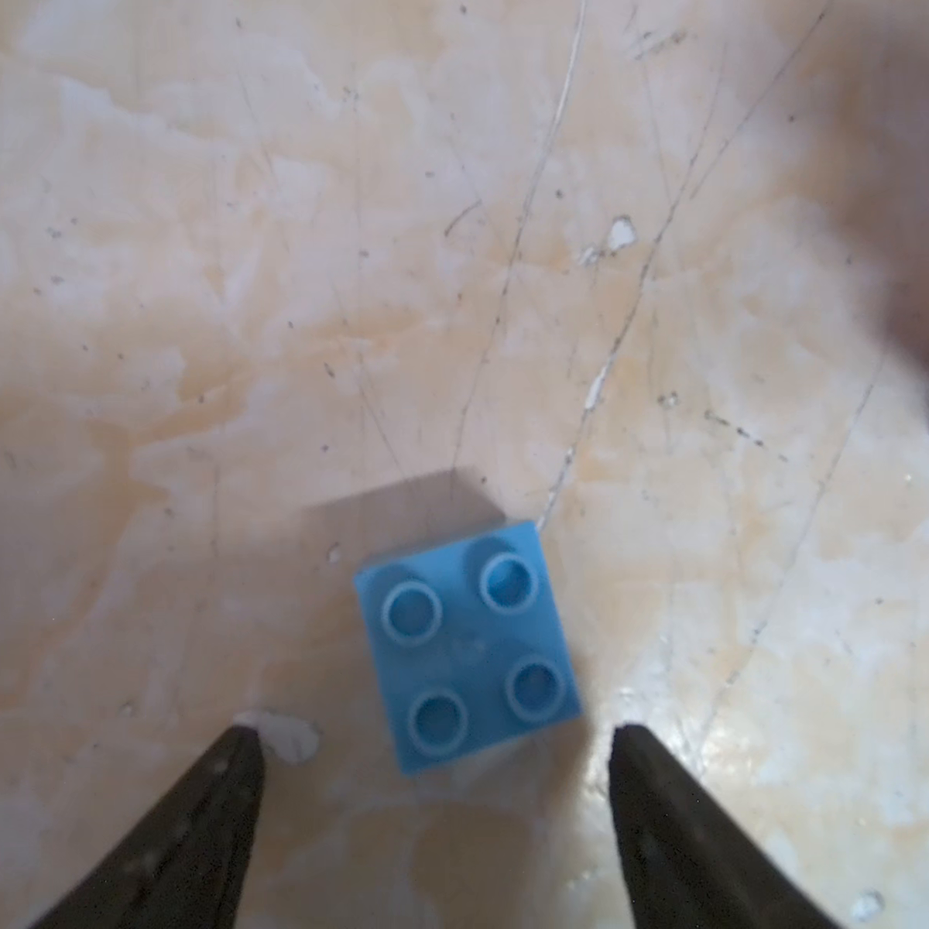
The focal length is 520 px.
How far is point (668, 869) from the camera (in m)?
0.074
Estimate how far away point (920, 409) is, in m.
0.118
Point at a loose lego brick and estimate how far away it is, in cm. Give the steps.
Pixel: (467, 649)
Edges: (376, 671), (560, 624)
Size in pixels = √((560 - 376)² + (671 - 624)²) = 190 px
Actual size ≈ 3.1 cm
Depth = focal length × actual size / size in pixels = 520 × 3.1 / 190 = 8.5 cm
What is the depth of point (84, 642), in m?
0.097
